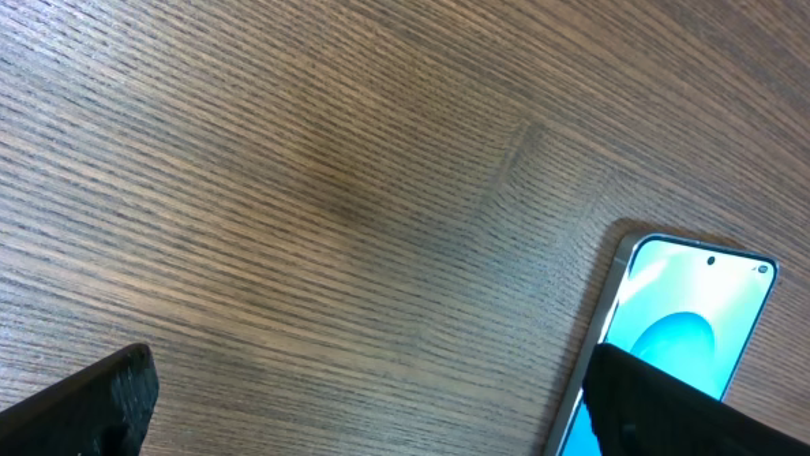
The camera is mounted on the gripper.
What advance is still needed to bring the fingertips level with the phone at (687, 287)?
Answer:
6.0 cm.
lateral offset of the phone at (687, 287) from the gripper fingers?
Answer:
11.4 cm right.
